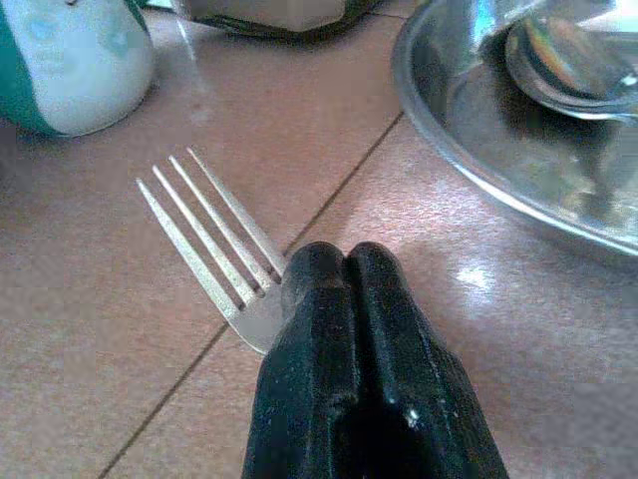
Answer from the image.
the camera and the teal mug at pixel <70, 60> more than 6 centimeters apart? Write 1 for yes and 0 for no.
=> 1
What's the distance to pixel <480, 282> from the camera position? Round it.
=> 10 centimeters
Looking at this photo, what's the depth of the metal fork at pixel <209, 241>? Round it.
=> 13 centimeters
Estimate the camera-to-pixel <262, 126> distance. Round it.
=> 16 centimeters
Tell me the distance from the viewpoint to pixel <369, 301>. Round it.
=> 8 centimeters
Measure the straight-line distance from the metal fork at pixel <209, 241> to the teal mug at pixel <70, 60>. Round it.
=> 9 centimeters
